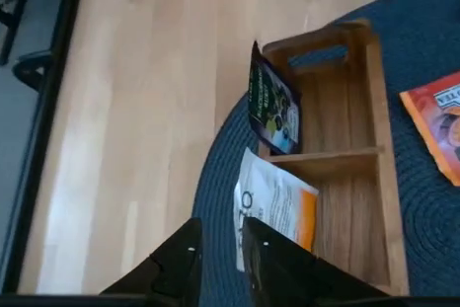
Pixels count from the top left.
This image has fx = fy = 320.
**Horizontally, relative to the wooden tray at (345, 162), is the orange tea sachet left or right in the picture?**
right

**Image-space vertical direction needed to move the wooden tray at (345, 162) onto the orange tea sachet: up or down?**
up

